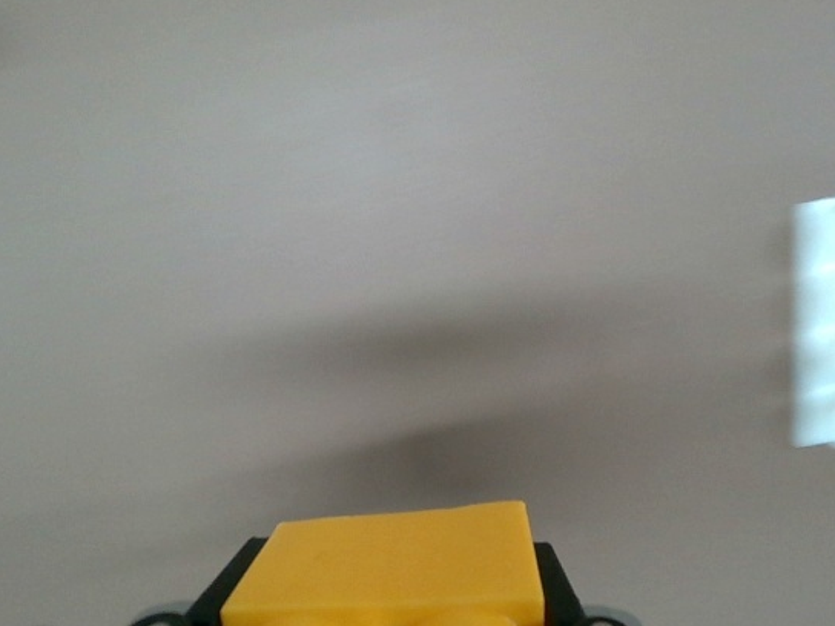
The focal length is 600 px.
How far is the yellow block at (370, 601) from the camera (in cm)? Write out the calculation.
Real size ≈ 6.3 cm
Opposite edges: (227, 601), (542, 601)
Apparent size = 542 − 227 = 315 px
Distance from the camera = focal length × real size ÷ apparent size = 600 × 6.3 ÷ 315 = 12.0 cm
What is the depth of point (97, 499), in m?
0.29
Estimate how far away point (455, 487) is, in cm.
30.6
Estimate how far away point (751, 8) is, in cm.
27.5
